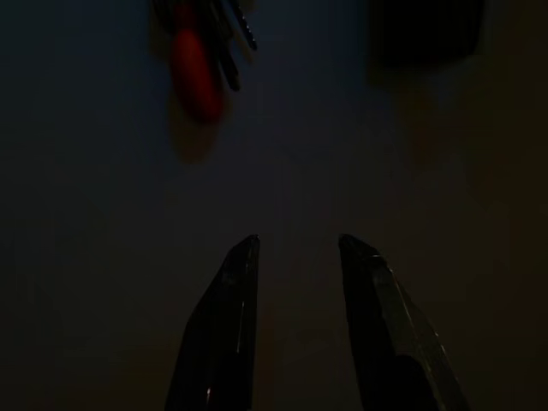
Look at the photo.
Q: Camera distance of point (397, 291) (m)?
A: Somewhere near 0.077 m.
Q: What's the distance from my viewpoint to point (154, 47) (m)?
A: Depth: 0.161 m.
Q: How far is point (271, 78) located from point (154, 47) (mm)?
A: I'd say 58 mm.
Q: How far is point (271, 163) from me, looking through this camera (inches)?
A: I'd estimate 7.6 in.
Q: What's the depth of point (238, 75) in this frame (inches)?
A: Estimated at 6.7 in.
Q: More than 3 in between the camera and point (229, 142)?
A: yep
